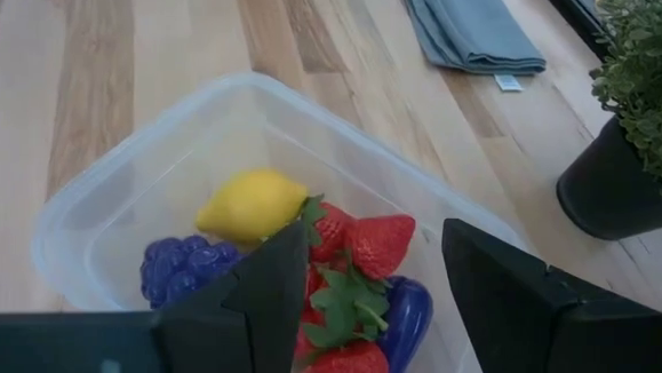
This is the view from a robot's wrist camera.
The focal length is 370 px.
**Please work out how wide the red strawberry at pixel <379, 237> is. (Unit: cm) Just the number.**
2.9

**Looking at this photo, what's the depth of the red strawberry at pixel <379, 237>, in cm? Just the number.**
18.3

